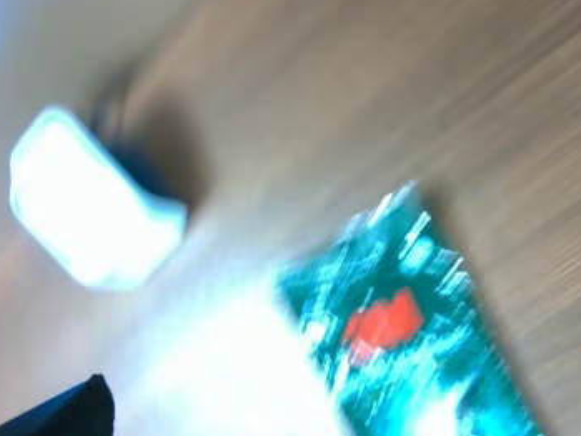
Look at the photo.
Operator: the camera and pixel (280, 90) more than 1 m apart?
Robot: no
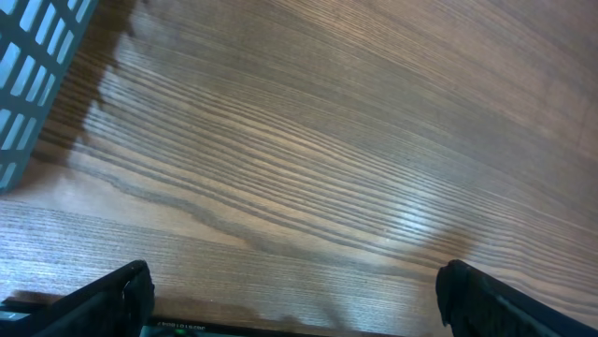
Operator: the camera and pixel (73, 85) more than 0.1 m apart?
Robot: yes
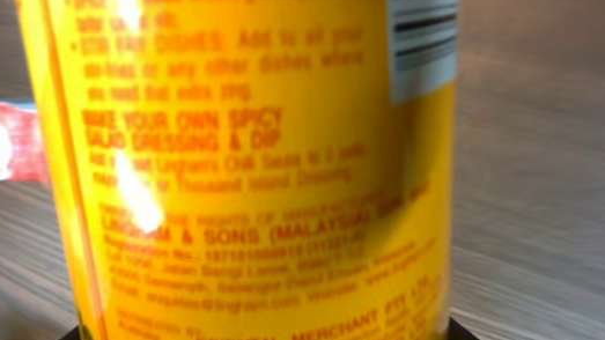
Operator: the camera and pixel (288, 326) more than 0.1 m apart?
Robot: no
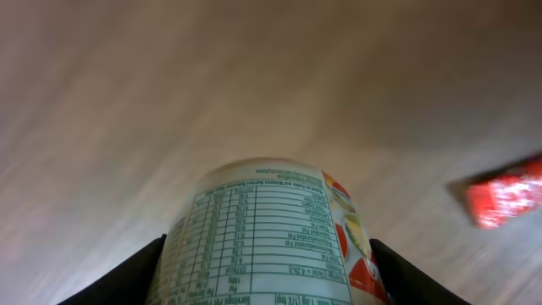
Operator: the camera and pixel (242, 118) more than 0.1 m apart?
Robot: yes
